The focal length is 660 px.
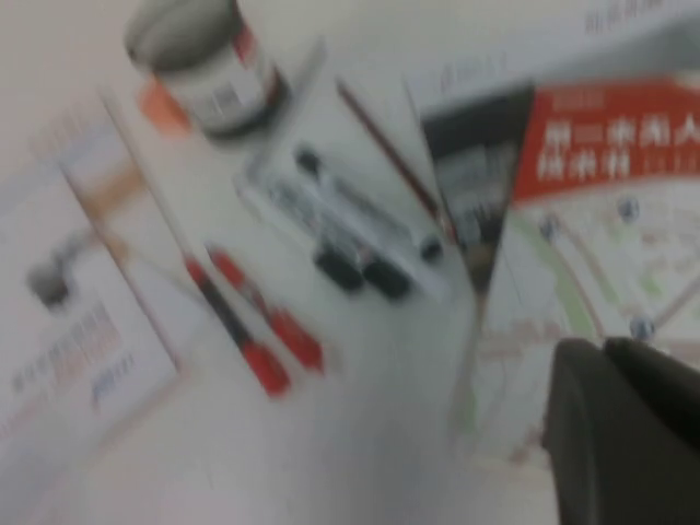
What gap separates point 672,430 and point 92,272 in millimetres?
510

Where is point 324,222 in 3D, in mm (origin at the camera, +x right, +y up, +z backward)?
(-12, 33, -463)

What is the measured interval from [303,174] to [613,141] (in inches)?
8.61

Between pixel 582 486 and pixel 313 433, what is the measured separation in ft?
0.981

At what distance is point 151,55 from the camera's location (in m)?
0.489

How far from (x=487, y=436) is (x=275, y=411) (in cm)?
13.8

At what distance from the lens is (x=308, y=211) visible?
1.564 ft

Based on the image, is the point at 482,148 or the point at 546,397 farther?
the point at 482,148

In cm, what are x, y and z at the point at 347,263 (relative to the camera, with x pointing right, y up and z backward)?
(0.4, 0.4, -43.3)

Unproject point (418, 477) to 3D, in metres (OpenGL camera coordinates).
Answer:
(0.040, -0.109, -0.347)

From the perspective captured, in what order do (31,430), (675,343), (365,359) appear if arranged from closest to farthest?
(675,343) → (365,359) → (31,430)

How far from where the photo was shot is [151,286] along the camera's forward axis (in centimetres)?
50.4

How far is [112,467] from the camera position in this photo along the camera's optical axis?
0.432 meters

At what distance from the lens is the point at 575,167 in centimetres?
38.7

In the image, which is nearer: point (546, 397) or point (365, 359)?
point (546, 397)

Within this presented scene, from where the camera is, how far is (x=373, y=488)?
35.4 centimetres

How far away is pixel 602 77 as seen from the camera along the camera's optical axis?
44.1cm

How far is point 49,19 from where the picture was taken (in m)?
0.823

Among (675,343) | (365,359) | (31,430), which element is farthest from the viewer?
(31,430)

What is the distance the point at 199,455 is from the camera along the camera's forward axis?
40.8 cm

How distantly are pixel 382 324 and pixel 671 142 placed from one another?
19.2 centimetres

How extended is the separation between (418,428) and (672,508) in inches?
11.88

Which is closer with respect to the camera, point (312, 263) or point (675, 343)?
point (675, 343)
